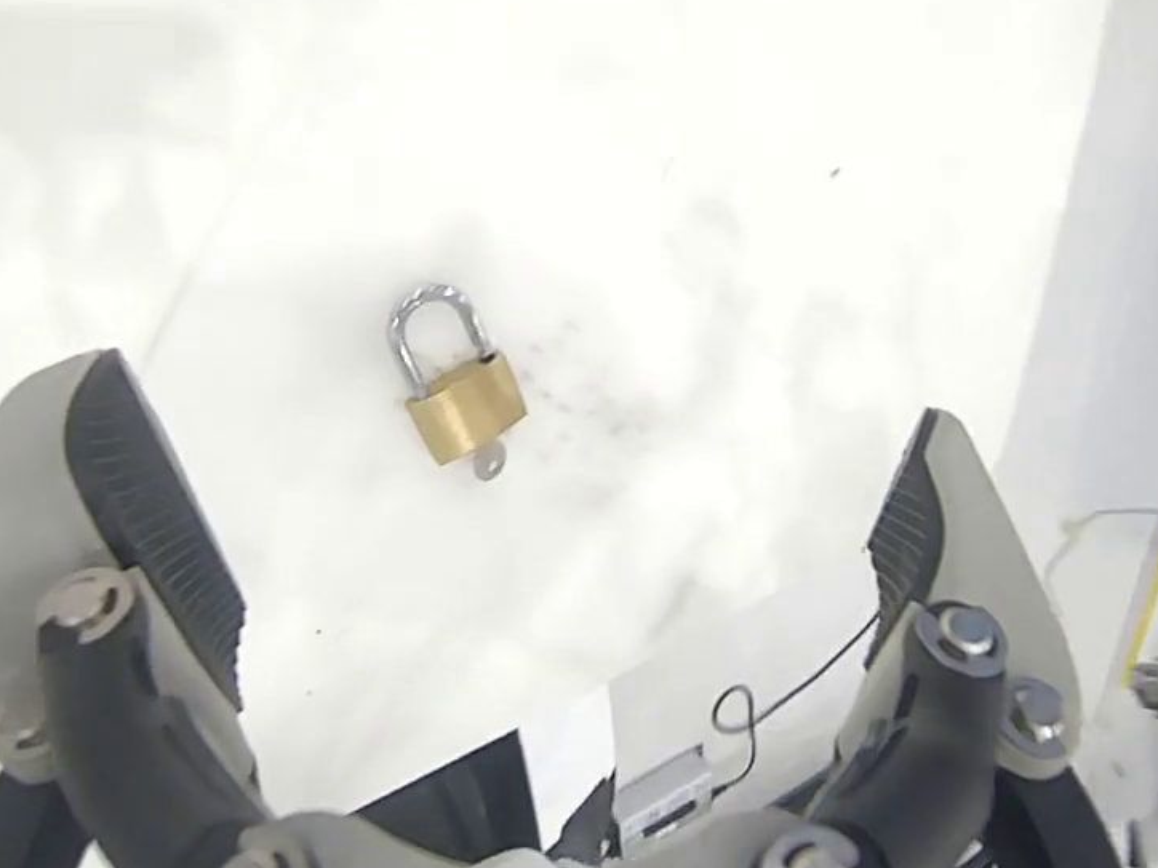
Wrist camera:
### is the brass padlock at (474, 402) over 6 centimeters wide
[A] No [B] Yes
A

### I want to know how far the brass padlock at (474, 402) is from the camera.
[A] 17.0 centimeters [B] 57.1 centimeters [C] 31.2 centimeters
C

